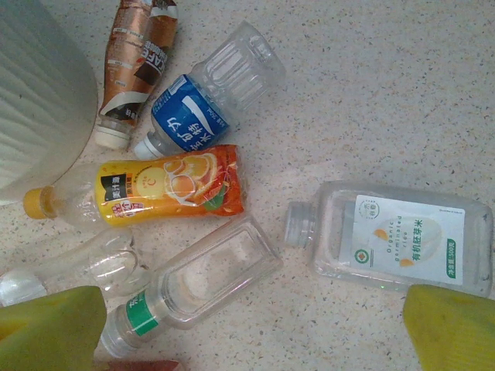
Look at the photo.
Question: Is the blue label @ (184, 115) within 2 cm of the gripper's line of approach? Answer yes or no.
Answer: no

Question: Is the orange label @ (191, 183) on the left or right of the gripper as seen in the photo? Tell me briefly.
Answer: Left, judging by the image.

Question: In gripper-forward terms, how far away is the white label @ (413, 239) from the tips in centimeters? Roughly is fine. Tell me briefly.
Answer: Approximately 13 cm.

